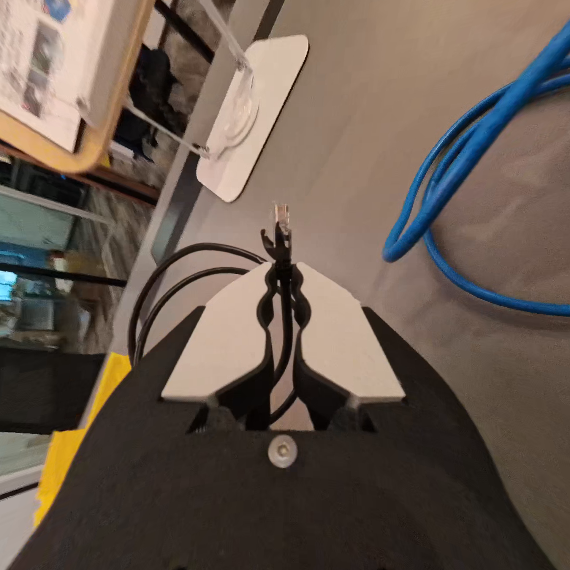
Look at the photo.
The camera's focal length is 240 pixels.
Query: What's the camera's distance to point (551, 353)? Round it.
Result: 13 centimetres.
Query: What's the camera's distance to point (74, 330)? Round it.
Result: 410 centimetres.
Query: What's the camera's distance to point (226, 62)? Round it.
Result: 44 centimetres.
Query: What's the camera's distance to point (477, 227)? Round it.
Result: 16 centimetres.
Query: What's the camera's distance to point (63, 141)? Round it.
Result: 25 centimetres.
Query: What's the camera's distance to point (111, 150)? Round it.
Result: 310 centimetres.
